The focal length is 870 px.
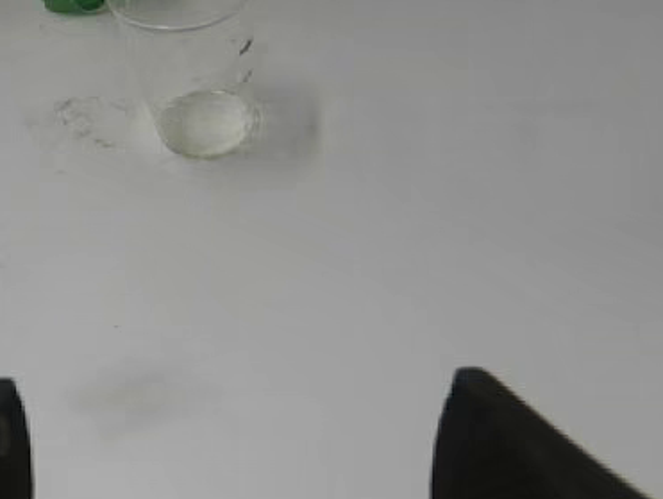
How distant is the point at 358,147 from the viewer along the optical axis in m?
0.47

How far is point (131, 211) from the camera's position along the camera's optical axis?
43.9 centimetres

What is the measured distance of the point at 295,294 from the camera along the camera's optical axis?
41.0 cm

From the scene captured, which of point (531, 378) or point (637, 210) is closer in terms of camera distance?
point (531, 378)

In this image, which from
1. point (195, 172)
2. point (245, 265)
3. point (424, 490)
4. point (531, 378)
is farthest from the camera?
point (195, 172)

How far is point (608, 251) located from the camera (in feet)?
1.40

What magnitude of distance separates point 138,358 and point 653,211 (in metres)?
0.25

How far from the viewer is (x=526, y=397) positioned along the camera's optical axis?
1.246 ft

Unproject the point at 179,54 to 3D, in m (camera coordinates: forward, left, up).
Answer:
(0.402, 0.070, 0.090)

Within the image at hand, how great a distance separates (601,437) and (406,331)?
9.0 centimetres

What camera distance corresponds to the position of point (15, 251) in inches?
16.68

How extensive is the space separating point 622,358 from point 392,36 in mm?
229

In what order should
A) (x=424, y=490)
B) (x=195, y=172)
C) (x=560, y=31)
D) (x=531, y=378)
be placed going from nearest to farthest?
(x=424, y=490) < (x=531, y=378) < (x=195, y=172) < (x=560, y=31)

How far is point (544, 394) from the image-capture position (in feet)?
1.25

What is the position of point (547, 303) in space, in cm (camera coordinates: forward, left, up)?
(40.8, -9.7, -2.4)

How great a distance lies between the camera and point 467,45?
511mm

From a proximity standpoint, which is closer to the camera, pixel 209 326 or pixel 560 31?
pixel 209 326

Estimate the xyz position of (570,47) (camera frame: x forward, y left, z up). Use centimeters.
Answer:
(50.8, -13.2, 11.2)

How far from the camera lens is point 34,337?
0.40 meters

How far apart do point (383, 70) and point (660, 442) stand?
9.57 inches

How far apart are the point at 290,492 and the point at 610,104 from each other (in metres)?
0.27

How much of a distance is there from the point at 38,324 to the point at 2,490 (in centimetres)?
31.2

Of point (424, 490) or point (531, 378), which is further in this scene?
point (531, 378)
